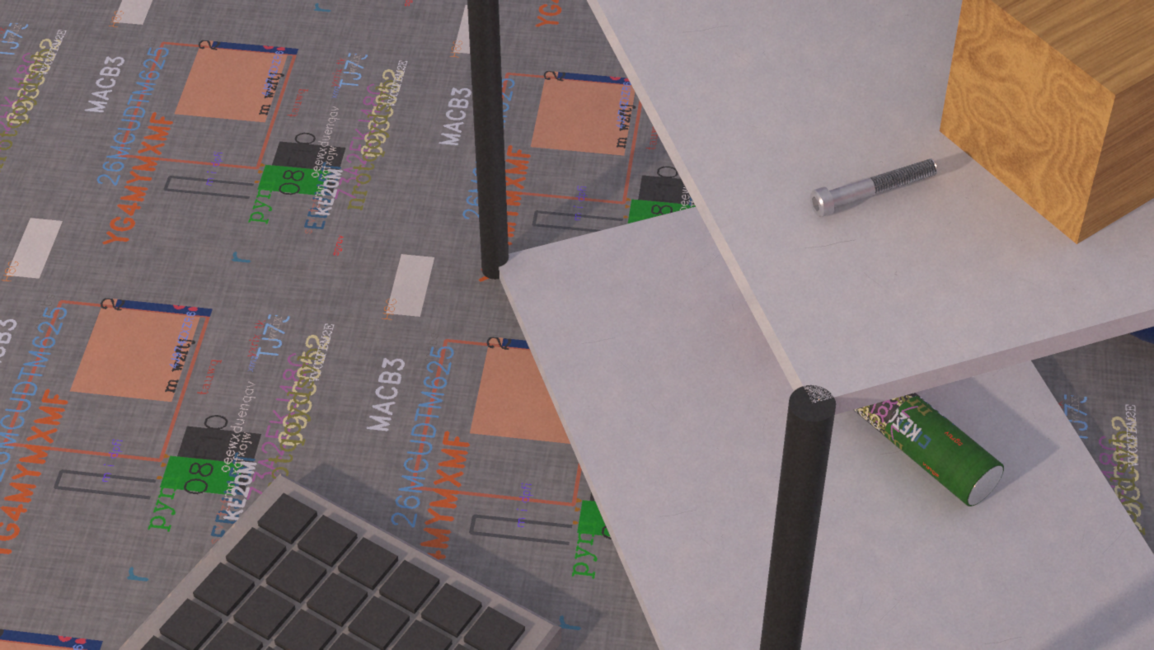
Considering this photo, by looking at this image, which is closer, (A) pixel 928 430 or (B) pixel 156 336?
(A) pixel 928 430

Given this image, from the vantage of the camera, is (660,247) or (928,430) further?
(660,247)

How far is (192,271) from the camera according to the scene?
90.0 cm

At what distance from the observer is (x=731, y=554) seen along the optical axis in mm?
794

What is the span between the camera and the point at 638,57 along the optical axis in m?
0.614

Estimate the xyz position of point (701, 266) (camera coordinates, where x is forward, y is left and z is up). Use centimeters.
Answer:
(89.1, -5.3, 2.5)

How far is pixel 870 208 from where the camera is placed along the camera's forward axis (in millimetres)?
573

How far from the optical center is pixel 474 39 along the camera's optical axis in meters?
0.796

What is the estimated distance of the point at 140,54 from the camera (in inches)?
39.02

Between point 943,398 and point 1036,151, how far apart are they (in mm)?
294

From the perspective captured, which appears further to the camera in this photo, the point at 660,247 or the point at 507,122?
the point at 507,122

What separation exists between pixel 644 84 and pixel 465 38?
1.325ft

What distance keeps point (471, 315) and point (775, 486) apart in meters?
0.155

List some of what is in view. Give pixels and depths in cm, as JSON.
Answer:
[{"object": "bolt", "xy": [870, 186], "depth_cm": 57.1}]

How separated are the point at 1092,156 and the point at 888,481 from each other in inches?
11.58

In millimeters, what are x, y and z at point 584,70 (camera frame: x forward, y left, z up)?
(983, -4, 119)

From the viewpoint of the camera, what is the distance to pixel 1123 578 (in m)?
0.786

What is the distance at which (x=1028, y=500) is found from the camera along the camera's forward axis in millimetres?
810
